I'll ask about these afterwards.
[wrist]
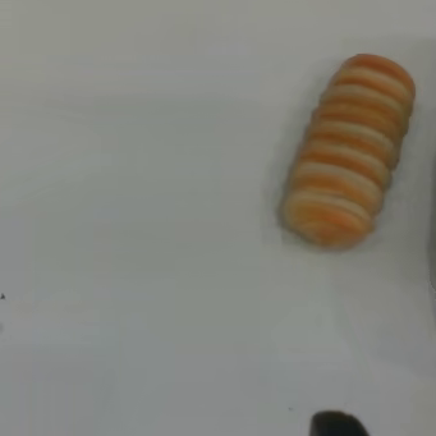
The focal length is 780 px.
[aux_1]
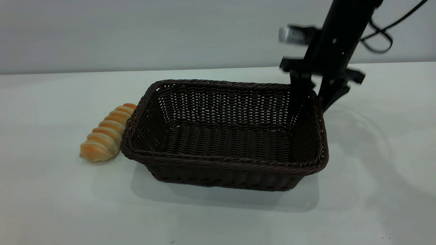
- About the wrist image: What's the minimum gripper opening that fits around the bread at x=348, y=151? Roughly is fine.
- 6 centimeters
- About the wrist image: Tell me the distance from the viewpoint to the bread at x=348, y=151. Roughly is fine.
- 51 centimeters
